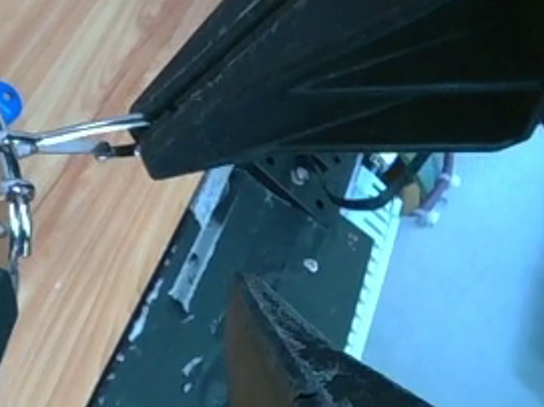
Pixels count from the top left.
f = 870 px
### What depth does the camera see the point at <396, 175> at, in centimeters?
59.2 cm

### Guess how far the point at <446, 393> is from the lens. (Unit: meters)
0.547 m

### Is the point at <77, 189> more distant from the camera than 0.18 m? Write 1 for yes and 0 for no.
1

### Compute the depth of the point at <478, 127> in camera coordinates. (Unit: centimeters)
18.9 cm

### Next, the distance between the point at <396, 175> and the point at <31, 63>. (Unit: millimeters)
263 mm

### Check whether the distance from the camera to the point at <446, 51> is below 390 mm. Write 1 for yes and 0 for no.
1

